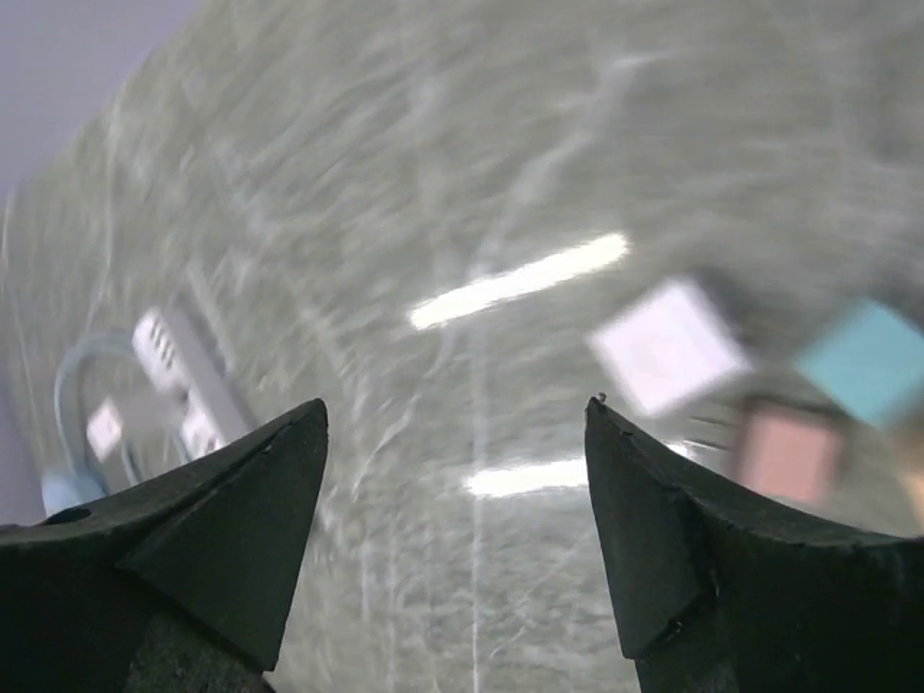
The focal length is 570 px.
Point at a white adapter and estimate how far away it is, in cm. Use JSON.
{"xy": [171, 352], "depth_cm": 49.0}
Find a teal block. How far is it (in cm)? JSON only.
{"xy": [868, 361], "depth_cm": 23.8}
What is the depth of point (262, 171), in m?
0.43
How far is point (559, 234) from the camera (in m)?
0.33
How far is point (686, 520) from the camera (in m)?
0.08
